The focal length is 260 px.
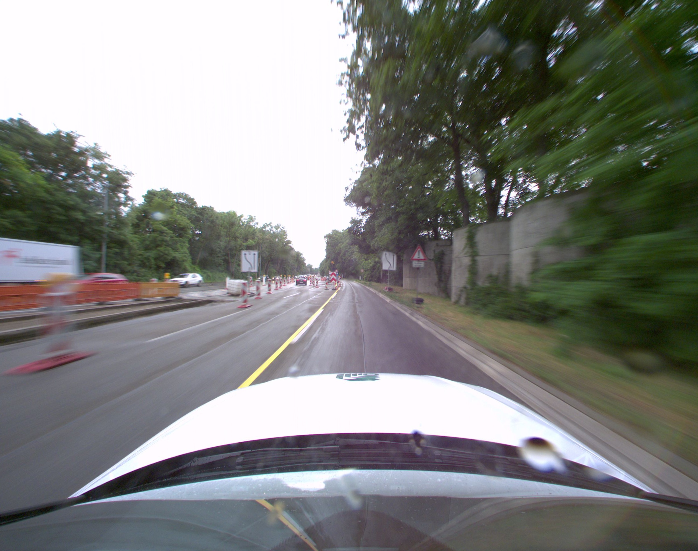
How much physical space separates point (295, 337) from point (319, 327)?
4.03 feet

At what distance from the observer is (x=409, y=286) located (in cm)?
2652

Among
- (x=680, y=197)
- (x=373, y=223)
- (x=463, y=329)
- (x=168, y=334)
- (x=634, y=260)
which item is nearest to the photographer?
(x=634, y=260)

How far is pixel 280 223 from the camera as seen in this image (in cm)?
7952

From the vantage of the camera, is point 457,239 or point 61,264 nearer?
point 457,239

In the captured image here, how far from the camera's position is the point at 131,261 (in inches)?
1179

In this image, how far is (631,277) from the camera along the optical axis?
413 centimetres

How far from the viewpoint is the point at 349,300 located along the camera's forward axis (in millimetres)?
15871

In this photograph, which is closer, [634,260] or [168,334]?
[634,260]

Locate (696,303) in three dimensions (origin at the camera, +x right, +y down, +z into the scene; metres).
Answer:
(4.99, 0.43, 3.80)

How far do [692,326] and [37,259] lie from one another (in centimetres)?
2841

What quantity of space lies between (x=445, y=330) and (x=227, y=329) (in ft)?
19.7

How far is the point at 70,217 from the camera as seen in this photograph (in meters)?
22.1

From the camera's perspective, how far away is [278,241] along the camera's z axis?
242 ft

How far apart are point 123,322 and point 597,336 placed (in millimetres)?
13577

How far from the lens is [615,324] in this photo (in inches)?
173

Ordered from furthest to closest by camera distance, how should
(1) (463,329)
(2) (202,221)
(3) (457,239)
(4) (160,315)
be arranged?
(2) (202,221) > (3) (457,239) > (4) (160,315) > (1) (463,329)

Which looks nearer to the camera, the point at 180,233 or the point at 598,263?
the point at 598,263

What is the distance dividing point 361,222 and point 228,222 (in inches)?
1025

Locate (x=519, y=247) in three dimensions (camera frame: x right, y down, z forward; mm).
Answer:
(5843, -927, 9204)

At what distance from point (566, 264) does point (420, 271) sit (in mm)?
18037

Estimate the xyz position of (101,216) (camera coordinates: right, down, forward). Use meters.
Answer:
(-23.17, -5.23, 23.96)

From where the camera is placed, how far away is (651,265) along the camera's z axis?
383 centimetres
